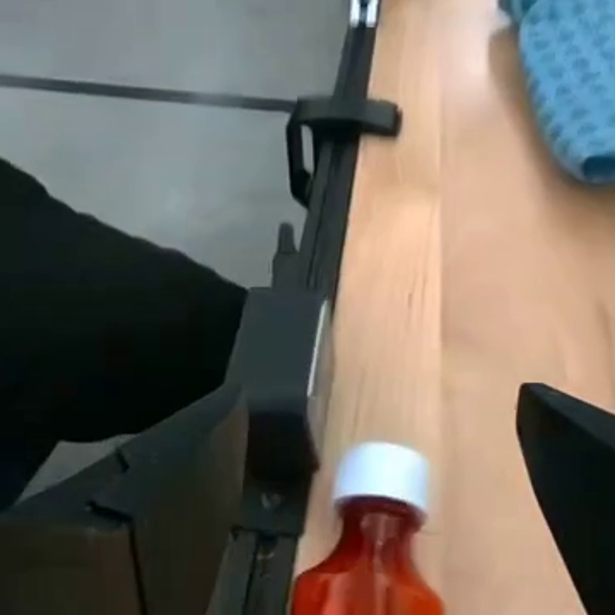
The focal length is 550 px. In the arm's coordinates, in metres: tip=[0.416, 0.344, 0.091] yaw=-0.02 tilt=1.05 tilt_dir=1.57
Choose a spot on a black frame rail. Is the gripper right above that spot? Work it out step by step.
Black frame rail: at (325, 139)
Spot straight below the gripper: (371, 519)
Gap right in the image ≈ -0.015 m
Gap up in the image ≈ 0.209 m
Image right, in the arm's axes = (cos(yaw), sin(yaw)) = (cos(-0.02), sin(-0.02)) = (1.000, -0.020)
Image up, in the arm's axes = (-sin(yaw), cos(yaw)) = (0.020, 1.000)
Move = gap right × image right + gap up × image up = -0.015 × (1.000, -0.020) + 0.209 × (0.020, 1.000) = (-0.011, 0.209) m
Target = tip + move = (0.416, 0.344) + (-0.011, 0.209) = (0.405, 0.553) m
Length of the move = √((-0.011)² + 0.209²) = 0.209 m
Lined up (within 0.02 m)? 0.209 ≥ 0.02, so no
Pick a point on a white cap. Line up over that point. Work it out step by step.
White cap: at (381, 475)
Spot straight below the gripper: (371, 519)
Gap right in the image ≈ 0.003 m
Gap up in the image ≈ 0.011 m
Image right, in the arm's axes = (cos(yaw), sin(yaw)) = (cos(-0.02), sin(-0.02)) = (1.000, -0.020)
Image up, in the arm's axes = (-sin(yaw), cos(yaw)) = (0.020, 1.000)
Move = gap right × image right + gap up × image up = 0.003 × (1.000, -0.020) + 0.011 × (0.020, 1.000) = (0.003, 0.011) m
Target = tip + move = (0.416, 0.344) + (0.003, 0.011) = (0.419, 0.355) m
Length of the move = √(0.003² + 0.011²) = 0.011 m
Already lined up (within 0.02 m)? 0.011 < 0.02, so yes
